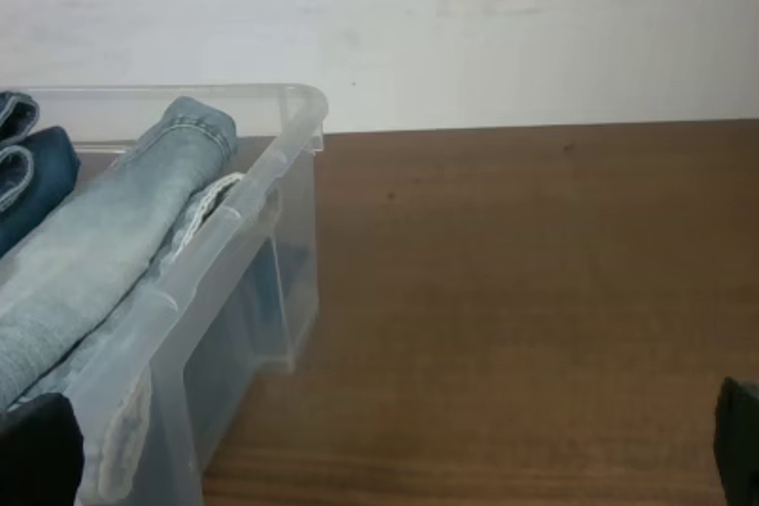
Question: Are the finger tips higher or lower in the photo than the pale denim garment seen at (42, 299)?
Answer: Lower.

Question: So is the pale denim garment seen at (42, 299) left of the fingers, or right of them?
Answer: Left.

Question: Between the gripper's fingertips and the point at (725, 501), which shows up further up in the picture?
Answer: The gripper's fingertips.

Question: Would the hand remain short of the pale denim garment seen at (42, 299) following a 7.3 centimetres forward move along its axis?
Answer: Yes.

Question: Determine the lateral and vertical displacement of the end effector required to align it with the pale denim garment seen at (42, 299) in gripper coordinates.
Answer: Left 12.4 centimetres, down 5.8 centimetres.

